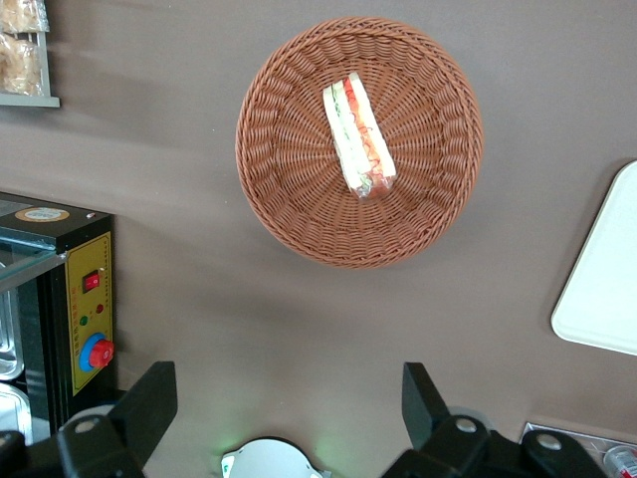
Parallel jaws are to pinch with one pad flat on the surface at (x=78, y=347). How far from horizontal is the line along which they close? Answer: about 7 deg
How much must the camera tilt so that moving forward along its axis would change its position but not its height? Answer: about 71 deg
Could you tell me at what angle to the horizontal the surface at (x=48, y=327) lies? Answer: about 22 deg
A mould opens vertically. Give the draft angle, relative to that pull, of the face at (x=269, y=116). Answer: about 32 deg
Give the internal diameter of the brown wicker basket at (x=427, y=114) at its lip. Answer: about 10.8in
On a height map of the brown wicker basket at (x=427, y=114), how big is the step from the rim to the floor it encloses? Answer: about 1.7in
